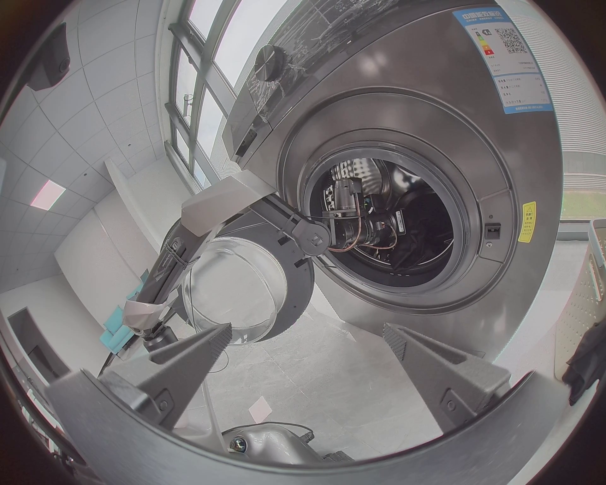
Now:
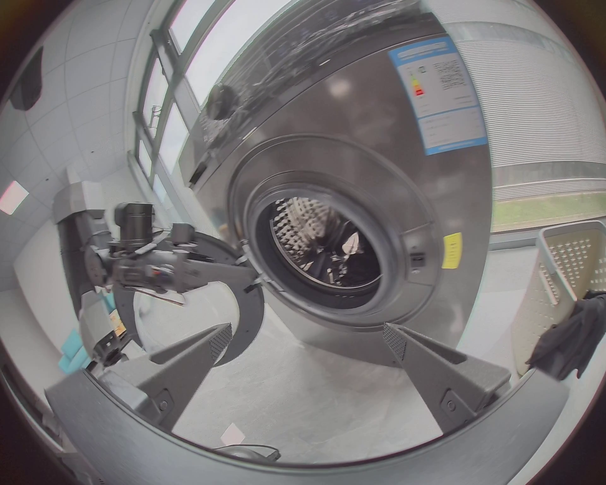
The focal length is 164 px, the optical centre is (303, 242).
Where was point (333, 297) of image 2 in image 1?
[388, 275]
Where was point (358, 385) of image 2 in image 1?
[401, 370]
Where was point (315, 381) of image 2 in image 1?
[357, 363]
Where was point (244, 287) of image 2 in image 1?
[294, 261]
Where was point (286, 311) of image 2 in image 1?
[335, 289]
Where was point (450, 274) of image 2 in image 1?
[522, 250]
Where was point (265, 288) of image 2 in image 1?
[315, 263]
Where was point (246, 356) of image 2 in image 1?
[287, 332]
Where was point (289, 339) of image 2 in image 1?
[332, 318]
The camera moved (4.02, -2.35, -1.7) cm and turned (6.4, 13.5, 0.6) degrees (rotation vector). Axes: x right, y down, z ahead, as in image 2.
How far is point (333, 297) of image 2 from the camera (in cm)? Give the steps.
Same point in image 1: (388, 275)
Lens distortion: too large to triangulate
Depth by eye: about 42.8 cm
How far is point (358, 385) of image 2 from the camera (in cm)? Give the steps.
Same point in image 1: (401, 370)
Lens distortion: too large to triangulate
Depth by eye: about 42.7 cm
